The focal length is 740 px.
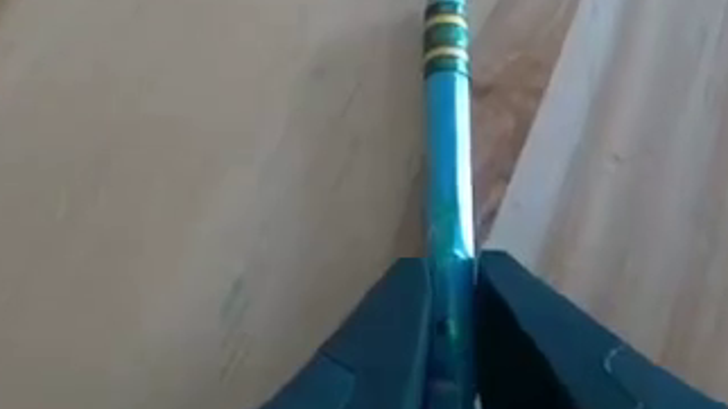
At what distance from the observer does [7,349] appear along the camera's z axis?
91 millimetres

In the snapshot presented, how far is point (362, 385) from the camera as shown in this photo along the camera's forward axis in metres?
0.07

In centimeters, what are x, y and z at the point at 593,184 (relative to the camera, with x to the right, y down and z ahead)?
(2.9, -0.3, 9.3)

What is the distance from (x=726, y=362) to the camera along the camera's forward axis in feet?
0.28

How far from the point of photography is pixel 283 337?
91 mm

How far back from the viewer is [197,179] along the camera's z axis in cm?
9.9

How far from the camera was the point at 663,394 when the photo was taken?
6.5 cm

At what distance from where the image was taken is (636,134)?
0.313 feet

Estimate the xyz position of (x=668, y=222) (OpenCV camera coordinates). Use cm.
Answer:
(3.8, 0.2, 9.1)

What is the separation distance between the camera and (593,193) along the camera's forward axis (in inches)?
3.66

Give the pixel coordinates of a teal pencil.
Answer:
(444, 159)
